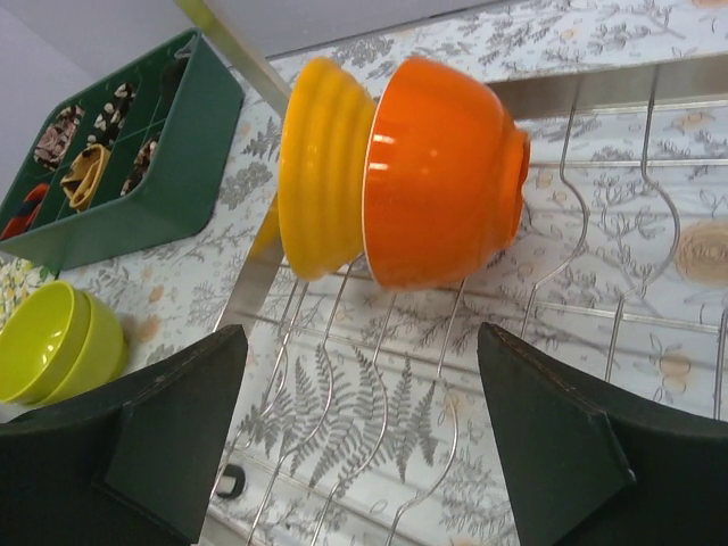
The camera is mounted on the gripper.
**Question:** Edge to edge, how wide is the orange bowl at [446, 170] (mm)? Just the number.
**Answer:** 69

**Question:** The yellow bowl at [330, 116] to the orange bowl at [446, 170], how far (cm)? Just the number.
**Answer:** 6.4

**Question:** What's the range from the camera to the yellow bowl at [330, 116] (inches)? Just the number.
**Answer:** 8.3

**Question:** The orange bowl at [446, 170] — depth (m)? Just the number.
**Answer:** 0.187

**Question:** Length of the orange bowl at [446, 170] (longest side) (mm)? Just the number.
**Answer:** 96

